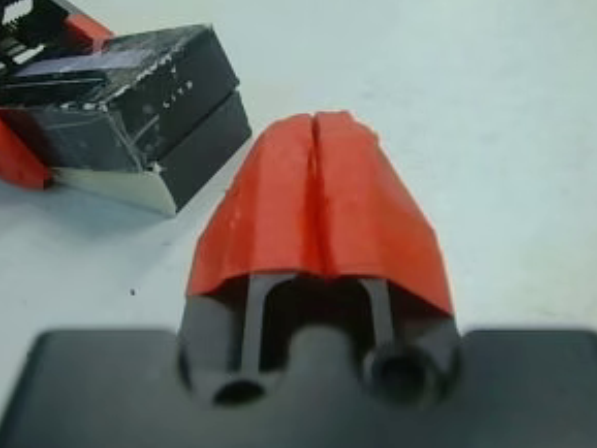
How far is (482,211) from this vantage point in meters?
0.167

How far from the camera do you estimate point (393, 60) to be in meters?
0.239

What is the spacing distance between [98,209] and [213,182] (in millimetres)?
41

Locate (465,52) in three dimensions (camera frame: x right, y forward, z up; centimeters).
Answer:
(6.4, 23.2, 6.6)

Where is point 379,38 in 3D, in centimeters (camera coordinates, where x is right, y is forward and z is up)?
(3.4, 25.6, 7.9)

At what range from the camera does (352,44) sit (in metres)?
0.258

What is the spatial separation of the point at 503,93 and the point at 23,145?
0.565 ft

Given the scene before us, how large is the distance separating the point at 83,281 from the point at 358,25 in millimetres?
162

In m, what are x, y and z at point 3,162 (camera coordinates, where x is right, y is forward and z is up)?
(-0.107, 0.226, 0.023)

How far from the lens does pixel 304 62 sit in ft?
0.831

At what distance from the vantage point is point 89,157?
0.676 ft

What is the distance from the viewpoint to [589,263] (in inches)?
5.80

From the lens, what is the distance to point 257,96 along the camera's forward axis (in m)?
0.242

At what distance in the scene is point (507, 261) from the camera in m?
0.154

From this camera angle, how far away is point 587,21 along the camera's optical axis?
22.9 cm

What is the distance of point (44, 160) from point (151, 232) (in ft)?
0.201

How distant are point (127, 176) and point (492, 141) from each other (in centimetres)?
11.7

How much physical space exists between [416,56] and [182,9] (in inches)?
6.14
